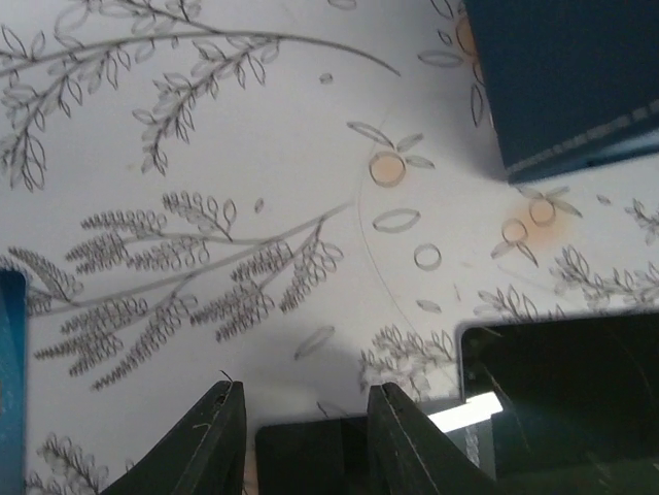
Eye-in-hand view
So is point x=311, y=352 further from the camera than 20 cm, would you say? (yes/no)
No
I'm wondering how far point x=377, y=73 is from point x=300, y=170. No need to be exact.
3 cm
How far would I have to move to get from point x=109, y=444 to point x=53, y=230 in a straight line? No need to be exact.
5 cm
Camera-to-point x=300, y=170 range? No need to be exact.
10 cm
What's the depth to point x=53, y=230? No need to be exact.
9 cm
